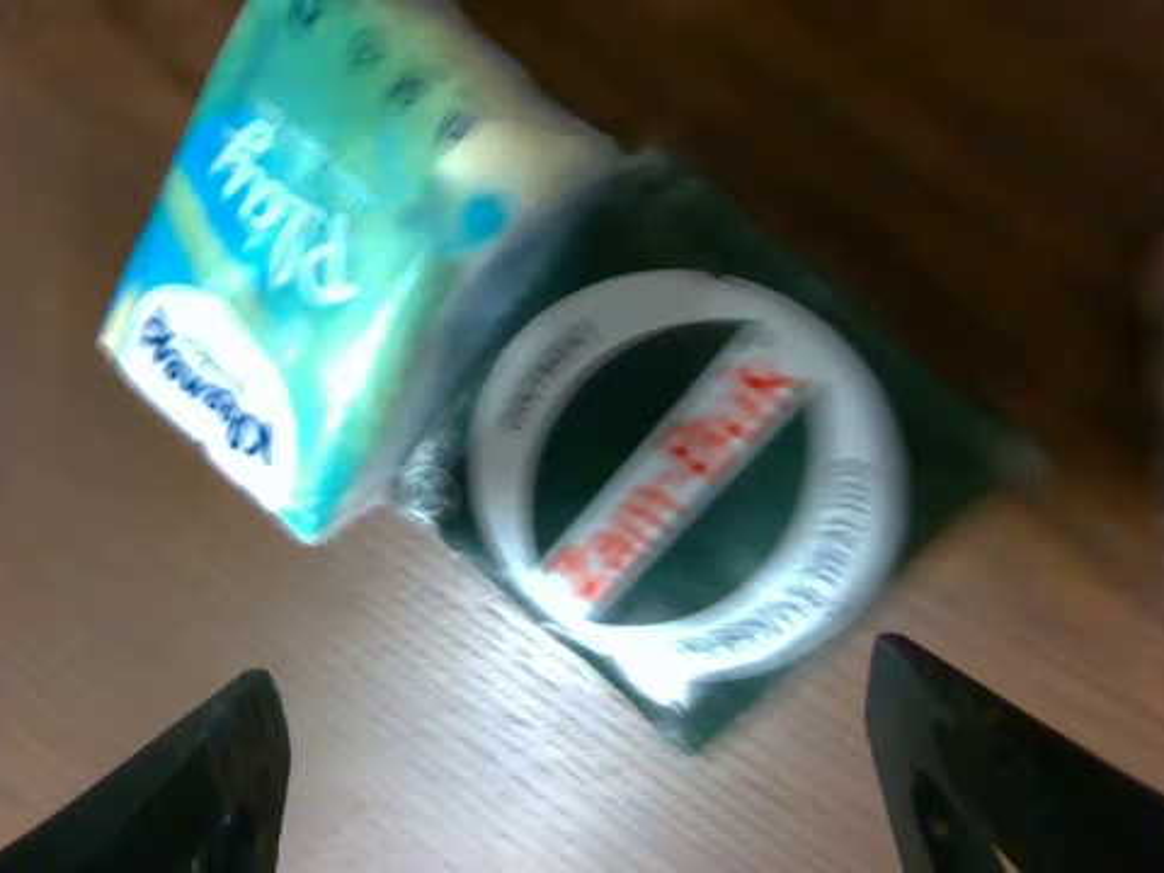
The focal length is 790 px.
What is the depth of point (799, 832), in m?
0.14
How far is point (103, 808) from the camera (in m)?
0.07
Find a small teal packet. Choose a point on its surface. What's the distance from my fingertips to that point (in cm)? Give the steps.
Where the fingertips would meet: at (551, 722), depth ≈ 9.5 cm
Small teal packet: at (379, 161), depth ≈ 9.6 cm
Ahead = object depth - fingertip depth = 9.6 - 9.5 = 0.1 cm
Right of the fingertips ≈ -2.1 cm
Down from the fingertips ≈ -6.8 cm
Distance = √(ahead² + right² + down²) = √(0.1² + (-2.1)² + (-6.8)²) = 7.1 cm
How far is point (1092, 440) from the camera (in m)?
0.11
